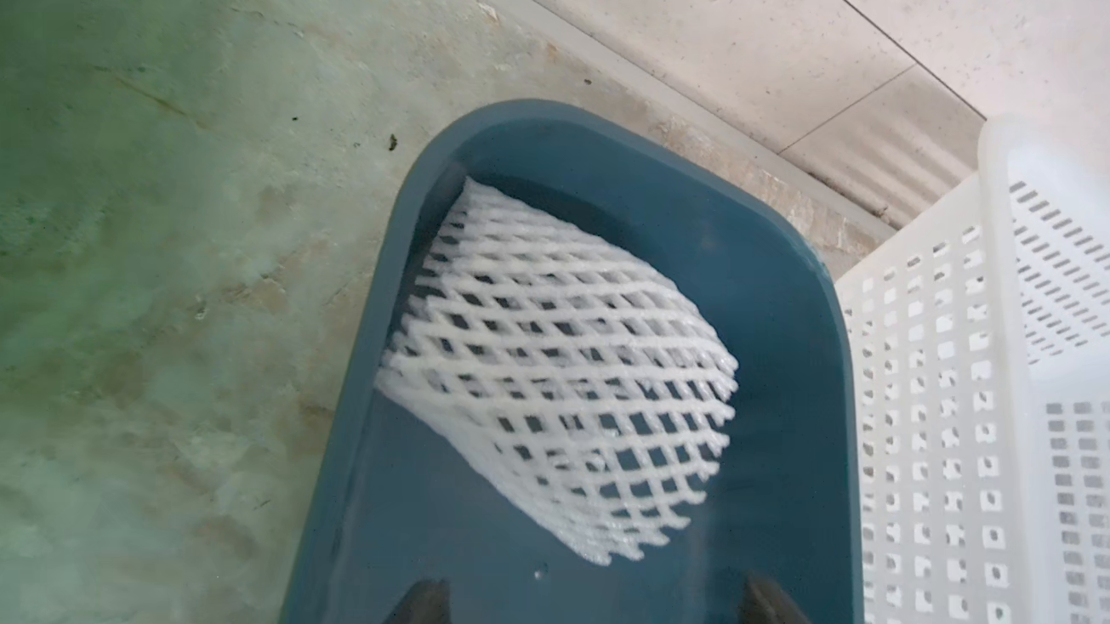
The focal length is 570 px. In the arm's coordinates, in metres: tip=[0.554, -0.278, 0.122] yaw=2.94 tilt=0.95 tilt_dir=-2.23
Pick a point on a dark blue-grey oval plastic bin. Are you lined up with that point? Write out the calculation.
Dark blue-grey oval plastic bin: pixel (412, 235)
Going straight down, the gripper lands at: (433, 546)
Offset right in the picture ≈ -0.029 m
Offset up in the picture ≈ 0.068 m
Picture right, in the arm's axes = (cos(yaw), sin(yaw)) = (cos(2.94), sin(2.94)) = (-0.980, 0.200)
Picture up, in the arm's axes = (-sin(yaw), cos(yaw)) = (-0.200, -0.980)
Move = offset right * picture right + offset up * picture up = -0.029 * (-0.980, 0.200) + 0.068 * (-0.200, -0.980) = (0.015, -0.072) m
Target = tip + move = (0.554, -0.278) + (0.015, -0.072) = (0.569, -0.350) m
Distance to move = sqrt(0.015^2 + (-0.072)^2) = 0.074 m
Lined up (within 0.02 m)? 0.074 >= 0.02, so no
